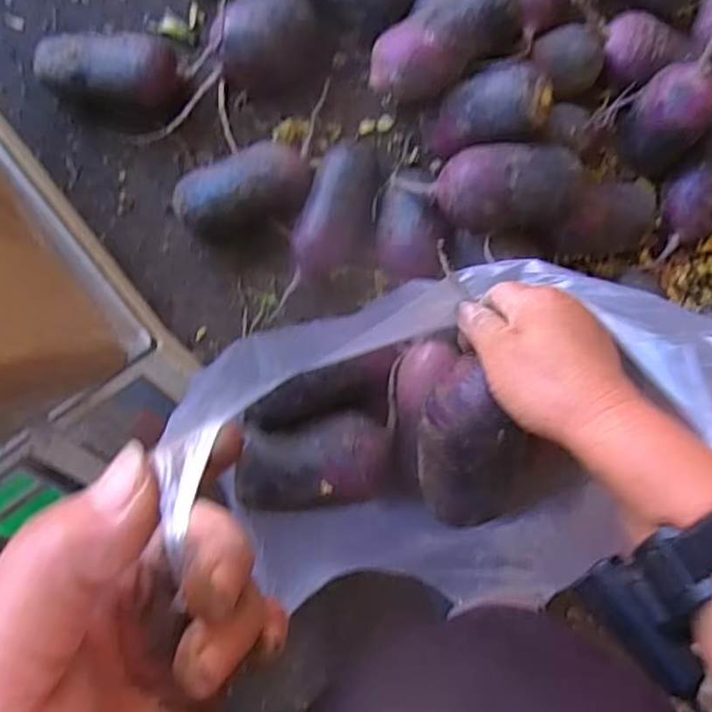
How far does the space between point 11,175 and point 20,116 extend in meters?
0.140

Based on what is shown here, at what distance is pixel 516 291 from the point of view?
0.379 m

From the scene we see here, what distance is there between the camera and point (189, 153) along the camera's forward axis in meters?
0.597

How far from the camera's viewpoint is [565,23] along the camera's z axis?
1.840ft

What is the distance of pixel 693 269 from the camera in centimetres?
62.3

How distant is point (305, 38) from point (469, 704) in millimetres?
520

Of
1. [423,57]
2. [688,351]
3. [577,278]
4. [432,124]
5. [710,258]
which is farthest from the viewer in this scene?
[710,258]

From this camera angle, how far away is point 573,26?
558 millimetres

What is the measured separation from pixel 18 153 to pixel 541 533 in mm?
461

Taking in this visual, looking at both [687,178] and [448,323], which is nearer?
[448,323]

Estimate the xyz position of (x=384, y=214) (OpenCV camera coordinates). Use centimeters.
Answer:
(2.5, -12.1, 56.5)

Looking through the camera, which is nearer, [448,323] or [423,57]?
[448,323]

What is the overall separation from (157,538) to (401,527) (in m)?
0.262

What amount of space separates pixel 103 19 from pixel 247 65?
146 millimetres

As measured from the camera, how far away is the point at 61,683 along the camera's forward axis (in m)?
0.150

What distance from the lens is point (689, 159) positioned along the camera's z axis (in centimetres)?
57.3

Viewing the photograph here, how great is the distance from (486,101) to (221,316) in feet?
0.966

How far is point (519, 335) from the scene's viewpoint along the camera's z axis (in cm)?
35.5

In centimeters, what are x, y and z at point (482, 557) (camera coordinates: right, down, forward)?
(7.3, 11.6, 37.9)

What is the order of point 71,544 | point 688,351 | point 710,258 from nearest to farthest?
point 71,544
point 688,351
point 710,258

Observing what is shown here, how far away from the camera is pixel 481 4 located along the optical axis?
0.493 metres

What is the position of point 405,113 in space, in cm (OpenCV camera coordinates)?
(4.7, -22.7, 61.7)
